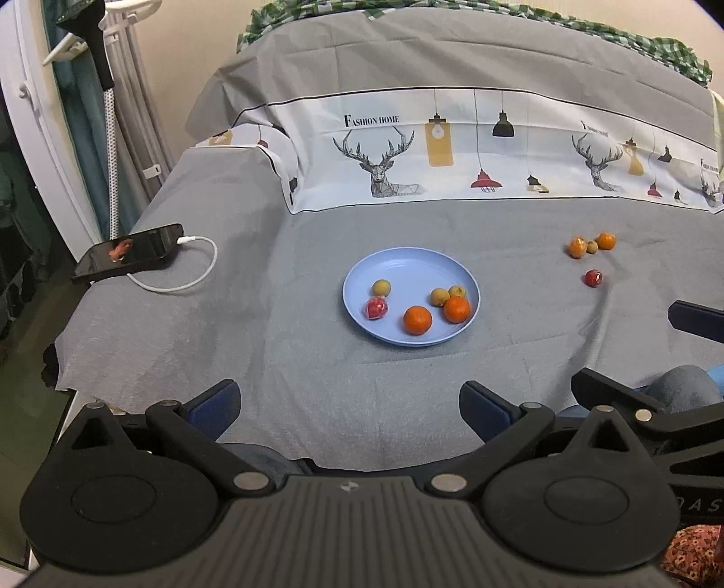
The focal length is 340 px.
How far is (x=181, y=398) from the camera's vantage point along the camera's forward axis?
0.292 metres

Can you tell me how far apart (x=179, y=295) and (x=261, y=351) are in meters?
0.141

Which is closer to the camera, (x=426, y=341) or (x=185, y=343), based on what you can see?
(x=185, y=343)

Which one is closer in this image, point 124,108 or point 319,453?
point 319,453

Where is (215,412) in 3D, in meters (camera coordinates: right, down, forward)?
(-0.051, 0.040, 0.113)

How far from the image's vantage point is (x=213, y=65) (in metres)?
0.772

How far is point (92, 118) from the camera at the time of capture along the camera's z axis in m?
0.586

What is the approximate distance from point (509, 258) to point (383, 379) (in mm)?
333

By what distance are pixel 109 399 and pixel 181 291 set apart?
14.3 cm

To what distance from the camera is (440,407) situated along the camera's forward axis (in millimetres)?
381

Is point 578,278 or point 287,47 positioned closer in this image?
point 578,278

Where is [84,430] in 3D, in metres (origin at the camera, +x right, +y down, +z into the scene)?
(-0.075, 0.036, 0.067)

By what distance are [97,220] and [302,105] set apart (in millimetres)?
731

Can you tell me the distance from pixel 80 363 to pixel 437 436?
0.393 meters

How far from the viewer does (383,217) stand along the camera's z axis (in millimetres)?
677

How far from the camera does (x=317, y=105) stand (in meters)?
0.695

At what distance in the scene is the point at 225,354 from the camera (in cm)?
36.9

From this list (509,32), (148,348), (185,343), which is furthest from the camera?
(509,32)

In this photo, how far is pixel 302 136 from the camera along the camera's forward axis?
0.725 meters

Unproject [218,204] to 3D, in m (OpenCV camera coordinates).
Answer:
(-0.202, -0.148, 0.464)

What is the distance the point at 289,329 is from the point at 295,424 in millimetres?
151

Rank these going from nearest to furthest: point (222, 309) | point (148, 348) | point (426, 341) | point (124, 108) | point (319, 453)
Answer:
point (148, 348) < point (319, 453) < point (222, 309) < point (426, 341) < point (124, 108)

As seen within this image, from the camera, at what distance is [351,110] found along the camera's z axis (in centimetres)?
70.8
